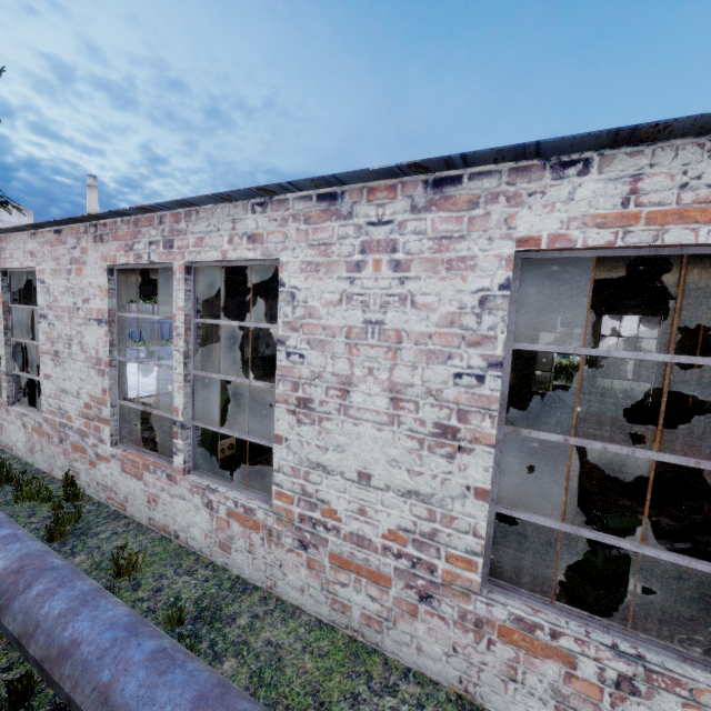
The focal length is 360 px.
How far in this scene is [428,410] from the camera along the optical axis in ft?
11.4

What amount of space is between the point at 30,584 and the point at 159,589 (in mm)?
1985

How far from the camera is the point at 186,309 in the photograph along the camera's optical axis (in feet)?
16.8

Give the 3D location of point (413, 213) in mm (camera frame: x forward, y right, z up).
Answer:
(3404, 559, 1356)

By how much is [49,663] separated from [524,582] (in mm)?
5233

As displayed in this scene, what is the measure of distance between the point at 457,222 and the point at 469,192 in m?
0.27

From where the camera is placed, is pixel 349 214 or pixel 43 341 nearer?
pixel 349 214

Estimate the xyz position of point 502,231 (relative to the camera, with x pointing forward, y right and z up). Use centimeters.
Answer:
(305, 126, 106)

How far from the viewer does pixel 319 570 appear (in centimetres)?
425

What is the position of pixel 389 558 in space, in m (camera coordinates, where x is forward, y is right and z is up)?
(3.79, 0.36, -2.16)

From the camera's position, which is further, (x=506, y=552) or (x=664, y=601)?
(x=506, y=552)

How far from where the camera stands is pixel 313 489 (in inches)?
165

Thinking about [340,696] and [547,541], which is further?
[547,541]

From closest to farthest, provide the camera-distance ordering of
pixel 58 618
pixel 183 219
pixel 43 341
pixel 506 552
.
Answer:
pixel 58 618
pixel 183 219
pixel 506 552
pixel 43 341

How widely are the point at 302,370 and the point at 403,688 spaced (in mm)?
3383

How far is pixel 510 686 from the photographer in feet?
10.8

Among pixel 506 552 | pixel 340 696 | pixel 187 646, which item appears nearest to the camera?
pixel 340 696

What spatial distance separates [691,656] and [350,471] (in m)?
3.11

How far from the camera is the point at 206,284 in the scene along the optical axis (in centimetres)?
833

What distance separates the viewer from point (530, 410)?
36.7 ft

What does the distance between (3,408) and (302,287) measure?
906cm

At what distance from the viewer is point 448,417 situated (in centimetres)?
338

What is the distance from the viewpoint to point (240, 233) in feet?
14.7
